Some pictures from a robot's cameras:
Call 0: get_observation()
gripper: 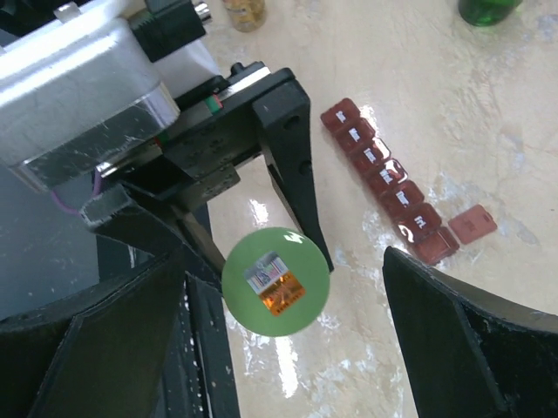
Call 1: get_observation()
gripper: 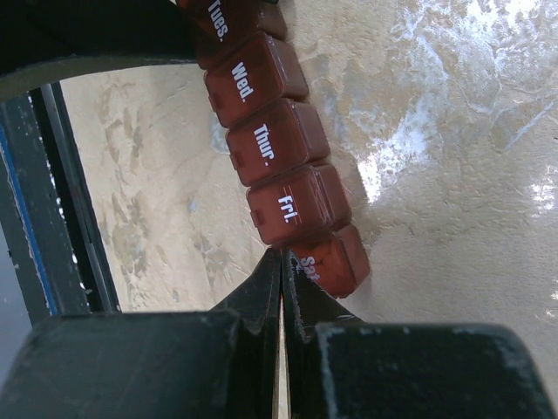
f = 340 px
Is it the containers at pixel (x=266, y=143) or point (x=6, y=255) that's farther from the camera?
point (x=6, y=255)
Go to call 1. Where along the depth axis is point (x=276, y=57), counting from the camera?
~137 millimeters
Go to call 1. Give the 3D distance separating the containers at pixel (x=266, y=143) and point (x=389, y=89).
~55 millimeters
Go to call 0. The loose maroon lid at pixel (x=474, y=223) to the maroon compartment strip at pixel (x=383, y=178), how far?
~94 millimeters
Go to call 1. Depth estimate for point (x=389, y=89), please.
~139 millimeters
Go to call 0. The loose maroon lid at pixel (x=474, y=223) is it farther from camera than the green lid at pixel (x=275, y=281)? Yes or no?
yes
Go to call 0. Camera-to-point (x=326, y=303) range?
~369 millimeters
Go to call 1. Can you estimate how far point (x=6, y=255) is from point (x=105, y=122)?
~221 millimeters
